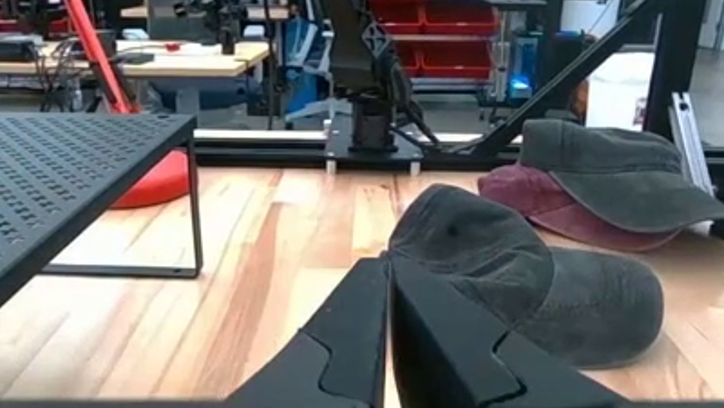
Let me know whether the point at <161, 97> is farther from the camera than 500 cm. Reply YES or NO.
NO.

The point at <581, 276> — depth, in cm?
43.1 cm.

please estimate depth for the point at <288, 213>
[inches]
24.8 in.

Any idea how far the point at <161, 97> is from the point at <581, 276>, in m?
2.140 m.

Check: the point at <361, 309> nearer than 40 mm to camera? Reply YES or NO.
NO.

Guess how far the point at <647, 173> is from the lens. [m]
0.578 m.

